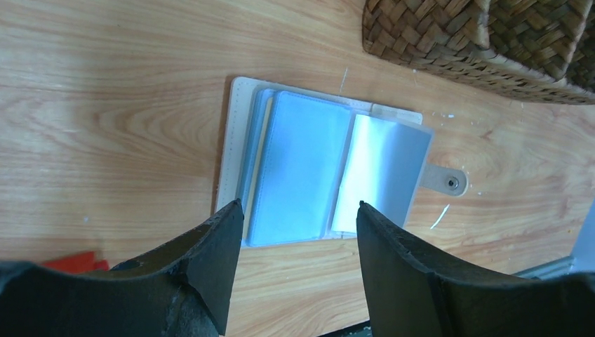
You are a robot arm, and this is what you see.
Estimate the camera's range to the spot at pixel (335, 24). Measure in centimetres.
I'd say 18.7 cm.
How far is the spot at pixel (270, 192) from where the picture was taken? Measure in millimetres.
Approximately 180 mm.
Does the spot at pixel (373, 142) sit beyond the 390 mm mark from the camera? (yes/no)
No.
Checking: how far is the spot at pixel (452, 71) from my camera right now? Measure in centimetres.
The depth is 20.4 cm.
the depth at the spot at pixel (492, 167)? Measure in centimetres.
Looks like 34.8 cm.
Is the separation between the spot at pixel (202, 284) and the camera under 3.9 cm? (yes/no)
No.
